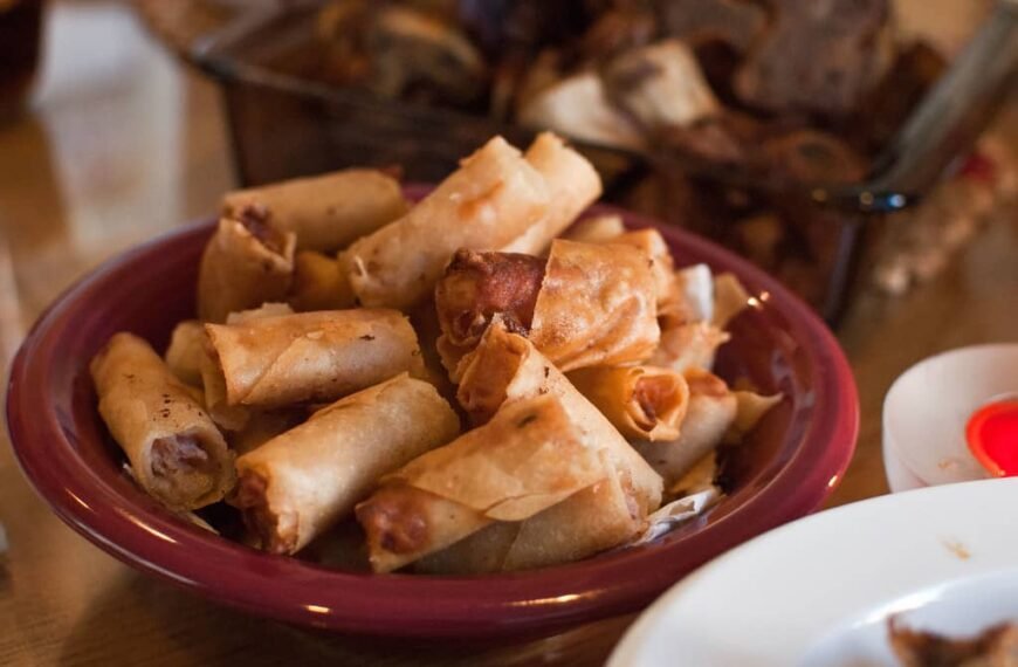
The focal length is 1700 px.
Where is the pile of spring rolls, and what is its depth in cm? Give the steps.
Location: (433, 368)
Edge pixels: (96, 382), (775, 400)
Size in the image = √((775 − 96)² + (400 − 382)²) = 679 px
Real size ≈ 22.3 cm
Depth = focal length × real size / size in the image = 1700 × 22.3 / 679 = 55.8 cm
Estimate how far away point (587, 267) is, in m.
0.56
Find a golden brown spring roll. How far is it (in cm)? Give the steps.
Location: (481, 480)
Edge pixels: (366, 534), (584, 433)
Size in the image = √((584 − 366)² + (534 − 433)²) = 240 px
Real size ≈ 7.2 cm
Depth = focal length × real size / size in the image = 1700 × 7.2 / 240 = 51.0 cm
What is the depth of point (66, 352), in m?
0.60
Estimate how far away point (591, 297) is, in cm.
56.0
